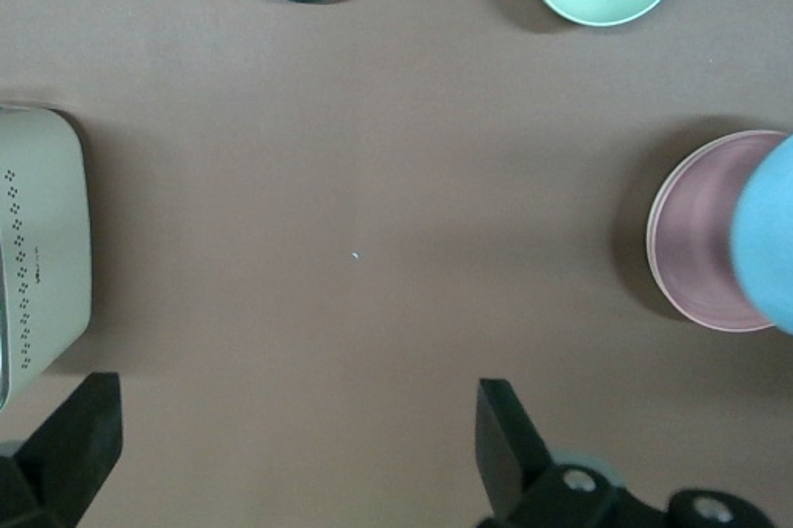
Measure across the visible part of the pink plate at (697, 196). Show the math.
Actual span ~ 18.2 cm
Edge pixels: (705, 324), (720, 139)
Span in pixels = sqrt((720 - 705)**2 + (324 - 139)**2) = 186 px
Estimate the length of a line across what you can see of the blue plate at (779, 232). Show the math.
Actual span ~ 15.5 cm
Edge pixels: (780, 143), (780, 328)
Span in pixels = 328 - 143 = 185 px
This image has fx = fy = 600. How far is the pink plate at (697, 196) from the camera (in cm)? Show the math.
Depth = focal length * actual span / span in pixels = 600 * 18.2 / 186 = 58.7 cm
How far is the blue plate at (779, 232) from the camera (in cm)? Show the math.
Depth = focal length * actual span / span in pixels = 600 * 15.5 / 185 = 50.3 cm
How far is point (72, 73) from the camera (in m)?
0.59
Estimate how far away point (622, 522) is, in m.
0.10
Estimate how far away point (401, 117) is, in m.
0.59
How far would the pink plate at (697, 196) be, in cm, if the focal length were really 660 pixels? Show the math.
Depth = focal length * actual span / span in pixels = 660 * 18.2 / 186 = 64.6 cm
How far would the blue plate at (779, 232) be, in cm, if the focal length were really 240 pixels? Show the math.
Depth = focal length * actual span / span in pixels = 240 * 15.5 / 185 = 20.1 cm
